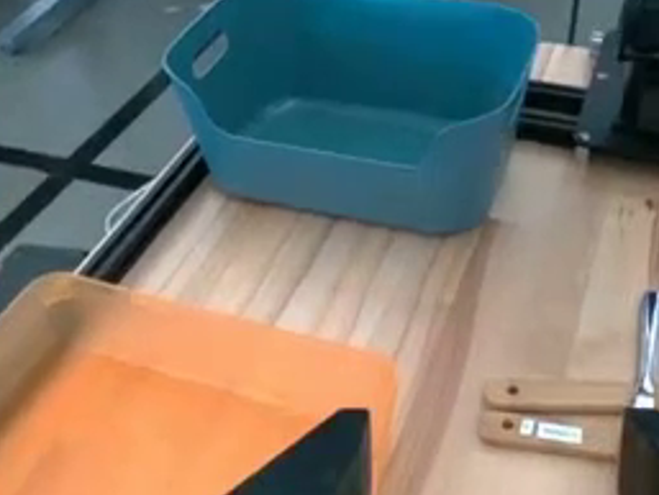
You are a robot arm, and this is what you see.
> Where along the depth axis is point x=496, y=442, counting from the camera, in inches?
20.0
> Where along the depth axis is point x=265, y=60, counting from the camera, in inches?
30.7
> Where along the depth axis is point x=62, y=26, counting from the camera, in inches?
113.1
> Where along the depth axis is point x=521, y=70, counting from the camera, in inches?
26.4
